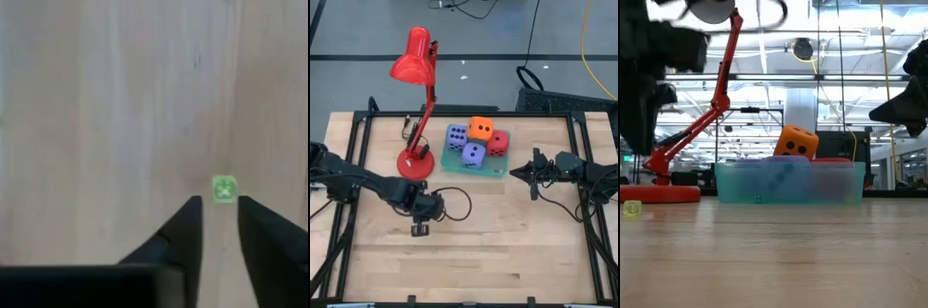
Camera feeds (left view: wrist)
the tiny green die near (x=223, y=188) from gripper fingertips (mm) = 59
